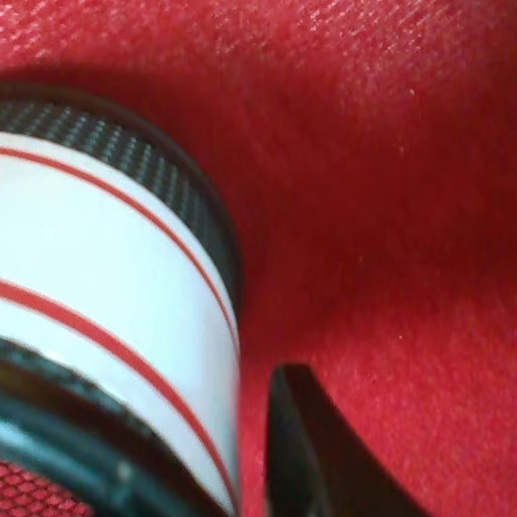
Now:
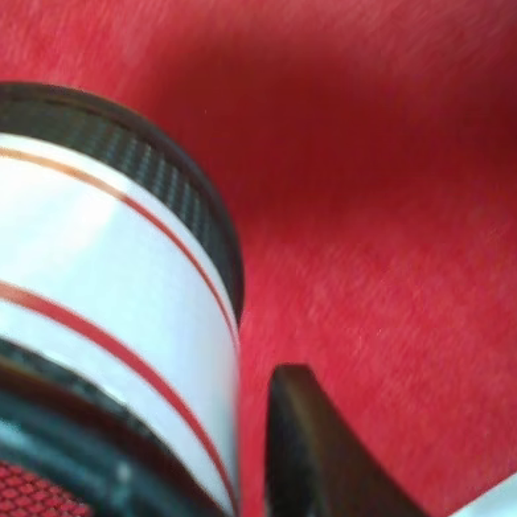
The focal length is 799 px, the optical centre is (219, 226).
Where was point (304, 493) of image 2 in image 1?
on the gripper
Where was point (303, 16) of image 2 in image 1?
out of view
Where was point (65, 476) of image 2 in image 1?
on the gripper
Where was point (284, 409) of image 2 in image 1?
on the gripper
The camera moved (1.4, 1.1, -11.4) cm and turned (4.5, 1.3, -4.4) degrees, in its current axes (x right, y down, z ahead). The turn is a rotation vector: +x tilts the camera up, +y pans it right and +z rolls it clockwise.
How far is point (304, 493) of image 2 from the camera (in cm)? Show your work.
In image 1: it moves with the camera, so can't triangulate
Depth by eye ≈ 8.8 cm
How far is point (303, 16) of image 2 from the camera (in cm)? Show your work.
In image 1: out of view, so can't triangulate
Depth by eye ≈ 27.6 cm
